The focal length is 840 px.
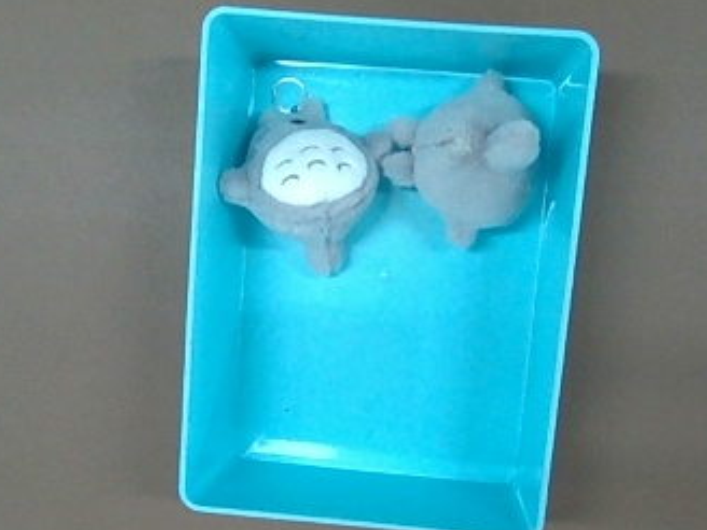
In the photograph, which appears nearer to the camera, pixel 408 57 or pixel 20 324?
pixel 408 57

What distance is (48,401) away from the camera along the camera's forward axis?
659 mm

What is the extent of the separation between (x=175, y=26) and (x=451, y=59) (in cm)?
20.5

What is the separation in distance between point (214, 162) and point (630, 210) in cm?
29.8

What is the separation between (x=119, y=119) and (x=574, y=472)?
17.10 inches

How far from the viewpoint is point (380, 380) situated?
633 mm

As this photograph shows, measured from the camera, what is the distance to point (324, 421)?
25.10 inches

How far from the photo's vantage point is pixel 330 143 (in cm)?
57.1

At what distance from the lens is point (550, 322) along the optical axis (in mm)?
559

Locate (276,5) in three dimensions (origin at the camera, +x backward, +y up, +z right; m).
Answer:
(-0.633, 0.185, -0.054)

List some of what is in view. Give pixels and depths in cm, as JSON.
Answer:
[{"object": "blue container", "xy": [227, 384], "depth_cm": 62.0}]

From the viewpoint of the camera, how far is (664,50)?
607mm

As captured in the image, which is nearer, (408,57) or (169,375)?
(408,57)

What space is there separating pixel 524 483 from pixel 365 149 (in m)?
0.258

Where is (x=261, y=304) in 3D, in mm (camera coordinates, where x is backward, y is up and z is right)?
(-639, -31, -69)

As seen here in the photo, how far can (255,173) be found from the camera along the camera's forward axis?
569 millimetres

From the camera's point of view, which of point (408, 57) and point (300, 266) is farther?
point (300, 266)

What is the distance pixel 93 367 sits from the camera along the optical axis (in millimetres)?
654
